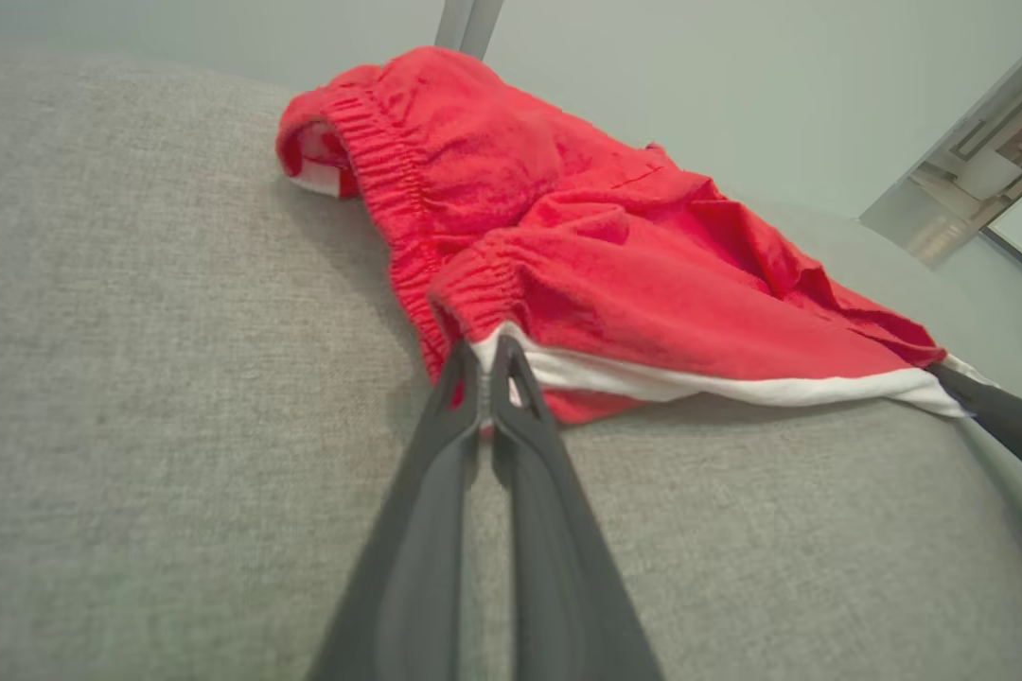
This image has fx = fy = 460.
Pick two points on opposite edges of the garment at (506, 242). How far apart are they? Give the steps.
Physical span ≈ 23.4 cm
Endpoints: (278, 134), (839, 400)
Span in the image = √((839 - 278)² + (400 - 134)²) = 621 px
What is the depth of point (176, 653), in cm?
7.9
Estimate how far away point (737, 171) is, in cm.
79.9
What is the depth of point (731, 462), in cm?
15.5
